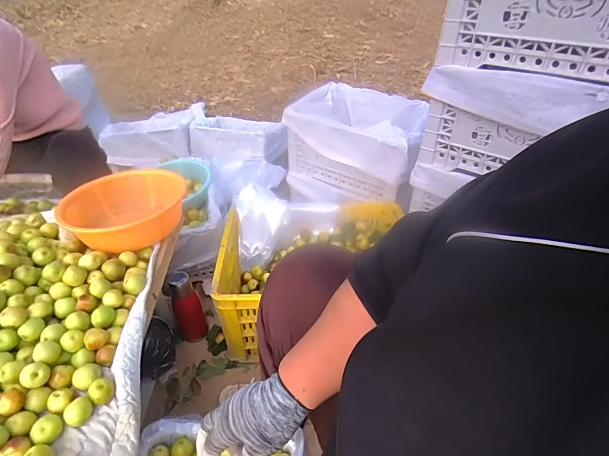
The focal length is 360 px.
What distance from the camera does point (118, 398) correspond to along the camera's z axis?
0.56 meters

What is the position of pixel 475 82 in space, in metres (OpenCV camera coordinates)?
(0.339, -0.287, 0.715)

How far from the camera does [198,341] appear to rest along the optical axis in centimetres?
106.7

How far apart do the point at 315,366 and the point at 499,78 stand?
2.095ft

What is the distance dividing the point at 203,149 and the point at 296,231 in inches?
39.93

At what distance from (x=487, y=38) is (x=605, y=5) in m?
0.17

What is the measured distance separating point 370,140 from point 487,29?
408 millimetres

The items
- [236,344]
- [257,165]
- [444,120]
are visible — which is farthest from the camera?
[257,165]

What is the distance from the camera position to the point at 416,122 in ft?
3.96

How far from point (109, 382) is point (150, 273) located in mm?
227

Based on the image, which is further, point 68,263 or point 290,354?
point 68,263

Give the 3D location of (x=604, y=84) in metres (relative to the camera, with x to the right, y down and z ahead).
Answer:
(0.510, -0.245, 0.614)

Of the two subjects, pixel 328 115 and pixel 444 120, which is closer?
pixel 444 120

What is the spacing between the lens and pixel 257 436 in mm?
419

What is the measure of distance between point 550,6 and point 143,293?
0.88m

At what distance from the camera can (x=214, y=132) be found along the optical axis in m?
1.83

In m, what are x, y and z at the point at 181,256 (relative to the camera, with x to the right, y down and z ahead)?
(-0.378, 0.087, 1.115)

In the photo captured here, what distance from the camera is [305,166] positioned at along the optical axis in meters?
1.28

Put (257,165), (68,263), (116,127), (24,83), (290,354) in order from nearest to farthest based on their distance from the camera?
(290,354) → (68,263) → (24,83) → (257,165) → (116,127)

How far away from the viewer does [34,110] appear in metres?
1.14

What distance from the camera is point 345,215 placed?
1.10 m

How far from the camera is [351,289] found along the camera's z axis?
1.374 ft

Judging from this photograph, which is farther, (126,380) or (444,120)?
(444,120)
